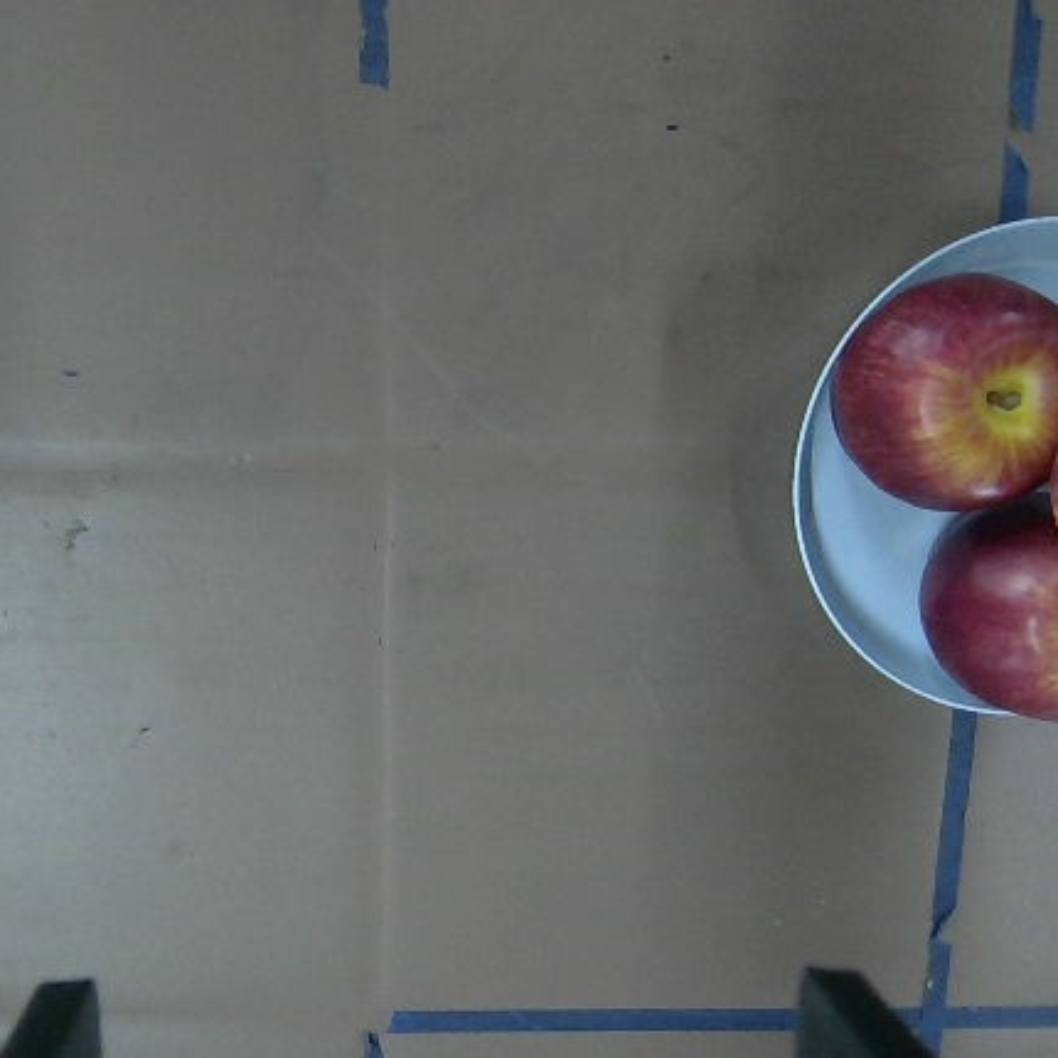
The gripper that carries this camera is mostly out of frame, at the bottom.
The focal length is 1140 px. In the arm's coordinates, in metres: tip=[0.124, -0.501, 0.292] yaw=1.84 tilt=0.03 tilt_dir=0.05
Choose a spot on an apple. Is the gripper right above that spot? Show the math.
Apple: at (960, 382)
Where the gripper would land: (395, 645)
Offset right in the picture ≈ 0.179 m
Offset up in the picture ≈ 0.096 m
Picture right, in the arm's axes = (cos(yaw), sin(yaw)) = (cos(1.84), sin(1.84)) = (-0.266, 0.964)
Picture up, in the arm's axes = (-sin(yaw), cos(yaw)) = (-0.964, -0.266)
Move = offset right × picture right + offset up × picture up = 0.179 × (-0.266, 0.964) + 0.096 × (-0.964, -0.266) = (-0.140, 0.147) m
Target = tip + move = (0.124, -0.501) + (-0.140, 0.147) = (-0.016, -0.354) m
Length of the move = √((-0.140)² + 0.147²) = 0.203 m
Lined up (within 0.02 m)? 0.203 ≥ 0.02, so no
